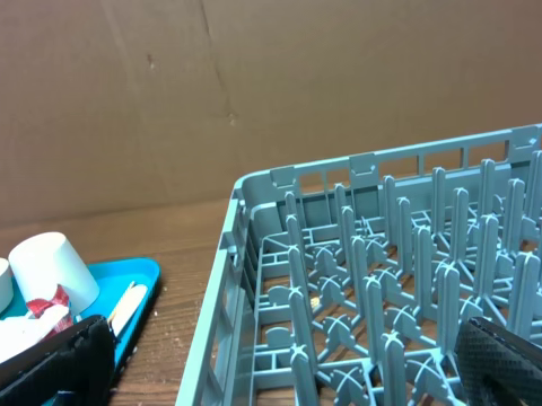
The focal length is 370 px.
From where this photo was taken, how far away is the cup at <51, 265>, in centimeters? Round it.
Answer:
roughly 40 cm
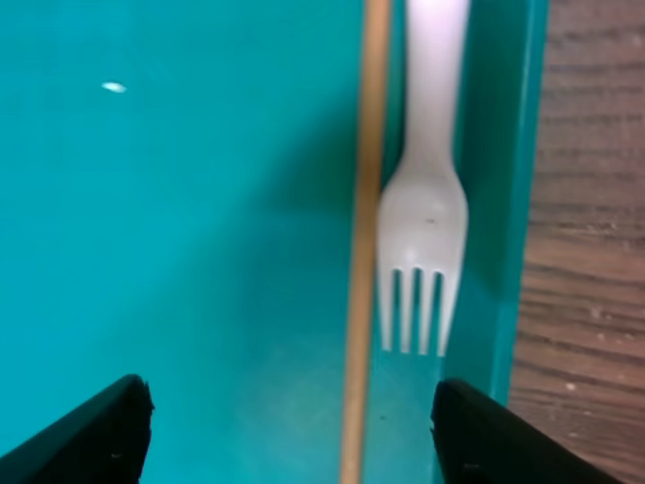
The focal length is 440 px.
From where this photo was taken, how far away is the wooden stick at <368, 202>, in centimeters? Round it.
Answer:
roughly 14 cm
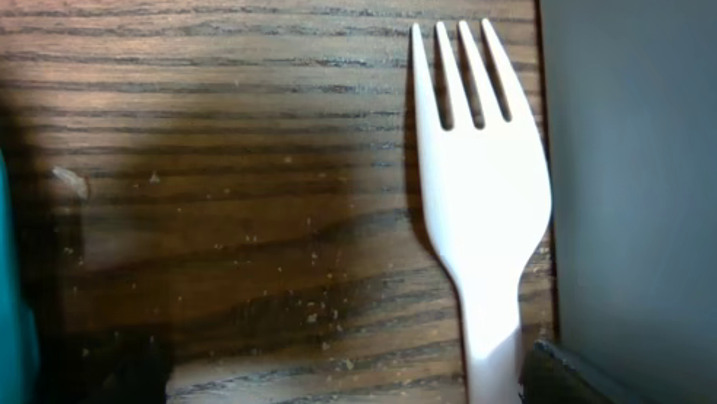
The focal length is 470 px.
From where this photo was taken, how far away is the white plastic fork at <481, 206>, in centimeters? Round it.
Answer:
roughly 10 cm
